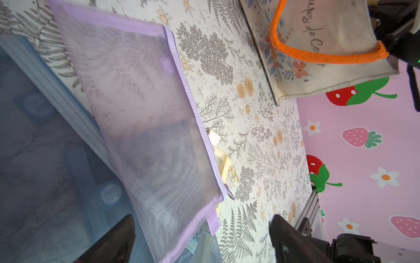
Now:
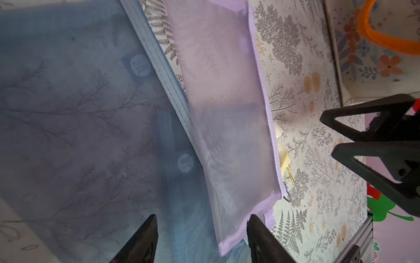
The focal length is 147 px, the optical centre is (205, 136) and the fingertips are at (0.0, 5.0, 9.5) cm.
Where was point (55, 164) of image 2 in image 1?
out of view
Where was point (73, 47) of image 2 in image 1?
out of view
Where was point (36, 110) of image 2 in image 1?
out of view
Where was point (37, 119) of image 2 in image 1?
out of view
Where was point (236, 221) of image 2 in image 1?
[177, 234]
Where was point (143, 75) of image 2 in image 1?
[44, 114]
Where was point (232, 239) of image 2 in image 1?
[173, 254]
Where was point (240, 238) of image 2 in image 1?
[180, 251]
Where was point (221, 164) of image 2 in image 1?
[154, 184]
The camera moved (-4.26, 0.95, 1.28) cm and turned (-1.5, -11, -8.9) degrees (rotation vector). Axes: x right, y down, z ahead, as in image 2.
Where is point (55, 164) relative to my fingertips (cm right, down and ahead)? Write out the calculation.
In image 1: out of view, so can't triangulate
Estimated depth ≈ 8.8 cm
Right of the camera = (x − centre x) × depth / focal length = (55 − 205) × 8.8 / 147 = -9.0 cm
Down from the camera = (y − centre y) × depth / focal length = (164 − 136) × 8.8 / 147 = 1.7 cm
Offset = (right, down, depth) − fingertips = (-9.0, 1.7, 8.8) − (0.0, 5.0, 9.5) = (-9.0, -3.3, -0.7) cm
Would the fingertips close on that exact spot? no
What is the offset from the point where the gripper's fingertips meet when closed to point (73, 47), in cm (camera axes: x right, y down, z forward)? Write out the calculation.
In image 1: out of view, so can't triangulate
Estimated depth ≈ 9.4 cm
Right of the camera ≈ -8.4 cm
Down from the camera ≈ -5.3 cm
Offset = (right, down, depth) − fingertips = (-8.4, -5.3, 9.4) − (0.0, 5.0, 9.5) = (-8.4, -10.3, -0.1) cm
Would the fingertips close on that exact spot? no
